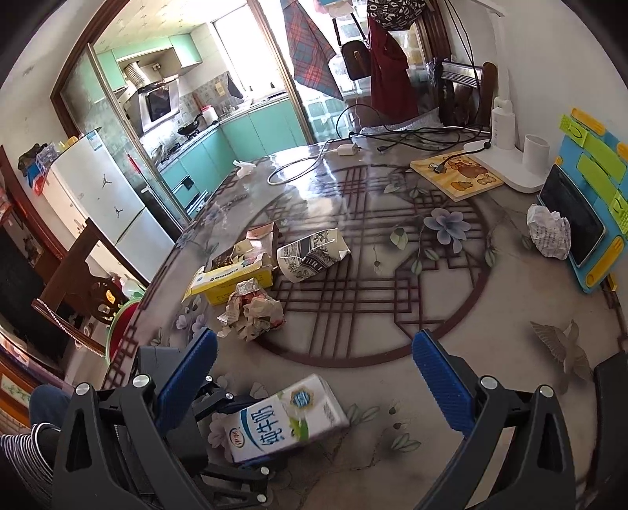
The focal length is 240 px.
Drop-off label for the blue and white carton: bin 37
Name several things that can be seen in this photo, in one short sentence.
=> A patterned table holds a blue and white carton, an opened yellow box, crumpled paper, a lamp base and cables, with a fridge and kitchen cabinets behind.
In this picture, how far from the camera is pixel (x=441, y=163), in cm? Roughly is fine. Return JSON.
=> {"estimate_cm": 39}
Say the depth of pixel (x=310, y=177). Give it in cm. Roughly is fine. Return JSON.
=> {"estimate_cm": 53}
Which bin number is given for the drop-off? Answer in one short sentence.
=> The drop-off is bin 37.
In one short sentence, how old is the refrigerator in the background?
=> The photo can't tell me how old the refrigerator is.
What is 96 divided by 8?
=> It is 12.
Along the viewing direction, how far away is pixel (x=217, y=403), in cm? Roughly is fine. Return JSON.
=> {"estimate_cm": 19}
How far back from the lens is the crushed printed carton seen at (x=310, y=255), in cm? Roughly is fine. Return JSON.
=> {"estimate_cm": 29}
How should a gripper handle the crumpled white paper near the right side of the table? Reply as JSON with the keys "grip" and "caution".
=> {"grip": "close gently around the middle of the ball", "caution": "avoid bumping the dark-screened device beside it"}
